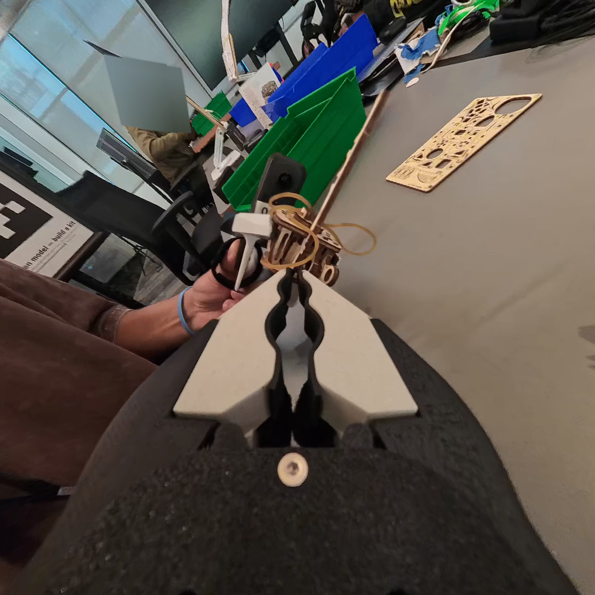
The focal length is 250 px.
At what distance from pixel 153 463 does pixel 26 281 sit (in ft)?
1.262

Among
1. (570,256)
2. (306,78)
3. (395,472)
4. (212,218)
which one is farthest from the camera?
(212,218)

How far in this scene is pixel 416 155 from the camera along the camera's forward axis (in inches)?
14.74

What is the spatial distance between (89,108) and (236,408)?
18.354 feet

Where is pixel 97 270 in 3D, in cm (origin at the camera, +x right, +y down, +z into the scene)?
(-289.5, -39.6, 360.7)

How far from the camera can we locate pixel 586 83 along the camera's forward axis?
27.2cm

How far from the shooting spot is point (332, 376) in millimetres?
73

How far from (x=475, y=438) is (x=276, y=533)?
1.90 inches

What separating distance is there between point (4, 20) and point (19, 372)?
18.210 feet

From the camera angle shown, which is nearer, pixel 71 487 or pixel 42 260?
pixel 71 487

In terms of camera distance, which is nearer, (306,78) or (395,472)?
(395,472)

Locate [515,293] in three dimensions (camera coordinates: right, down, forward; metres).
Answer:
(0.176, -0.003, 0.202)

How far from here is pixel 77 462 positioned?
0.208 m

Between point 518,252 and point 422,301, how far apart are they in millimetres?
87

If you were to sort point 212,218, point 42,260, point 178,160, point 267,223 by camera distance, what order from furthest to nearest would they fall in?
point 178,160 > point 212,218 > point 42,260 > point 267,223

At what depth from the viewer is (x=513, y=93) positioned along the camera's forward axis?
33.2 cm

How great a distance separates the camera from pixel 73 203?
3.373ft

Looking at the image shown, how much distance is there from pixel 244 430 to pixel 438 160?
407 mm

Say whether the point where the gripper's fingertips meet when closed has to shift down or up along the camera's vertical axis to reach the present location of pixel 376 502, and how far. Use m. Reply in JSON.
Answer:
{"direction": "down", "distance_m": 0.052}

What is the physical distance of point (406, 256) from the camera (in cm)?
28.7

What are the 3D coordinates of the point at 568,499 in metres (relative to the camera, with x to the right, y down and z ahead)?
(0.145, 0.108, 0.133)

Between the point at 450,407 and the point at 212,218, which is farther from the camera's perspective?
the point at 212,218

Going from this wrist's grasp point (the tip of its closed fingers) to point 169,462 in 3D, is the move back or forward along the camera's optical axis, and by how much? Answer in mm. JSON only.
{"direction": "back", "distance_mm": 98}

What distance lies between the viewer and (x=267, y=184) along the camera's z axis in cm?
27.1

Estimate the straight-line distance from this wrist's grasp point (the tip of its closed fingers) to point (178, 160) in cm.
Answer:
216.3

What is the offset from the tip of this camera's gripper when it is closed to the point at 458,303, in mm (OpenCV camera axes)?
(145, 21, 72)

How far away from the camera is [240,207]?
0.571 meters
